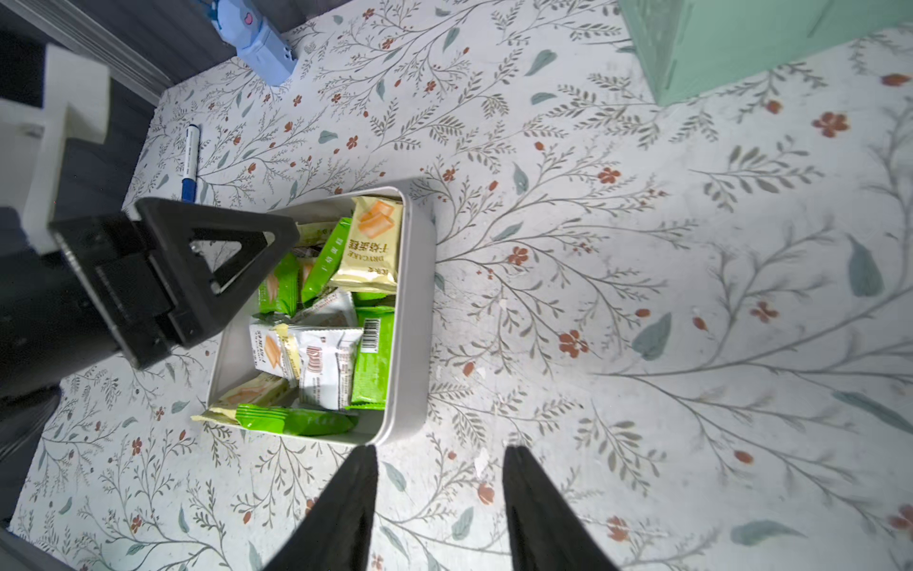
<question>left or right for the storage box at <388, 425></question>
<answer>left</answer>
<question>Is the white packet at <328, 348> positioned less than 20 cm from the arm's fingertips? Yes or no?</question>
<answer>yes</answer>
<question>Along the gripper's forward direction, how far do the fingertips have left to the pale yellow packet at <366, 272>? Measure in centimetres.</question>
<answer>approx. 15.9 cm</answer>
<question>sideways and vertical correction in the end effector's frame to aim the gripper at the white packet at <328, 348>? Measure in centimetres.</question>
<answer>left: 8.7 cm, then down: 6.1 cm</answer>
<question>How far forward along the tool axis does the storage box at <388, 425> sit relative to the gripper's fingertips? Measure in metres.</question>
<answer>approx. 0.086 m</answer>
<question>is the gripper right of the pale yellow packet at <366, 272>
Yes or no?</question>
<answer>yes</answer>
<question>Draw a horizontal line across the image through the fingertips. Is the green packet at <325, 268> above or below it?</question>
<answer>above</answer>
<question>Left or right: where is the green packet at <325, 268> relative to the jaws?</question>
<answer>left</answer>
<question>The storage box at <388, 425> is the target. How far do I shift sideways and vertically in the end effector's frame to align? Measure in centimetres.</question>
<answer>left: 3.7 cm, then down: 8.7 cm</answer>
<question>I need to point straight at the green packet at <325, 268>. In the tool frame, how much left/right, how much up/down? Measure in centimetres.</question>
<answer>left: 10.0 cm, then down: 2.3 cm</answer>
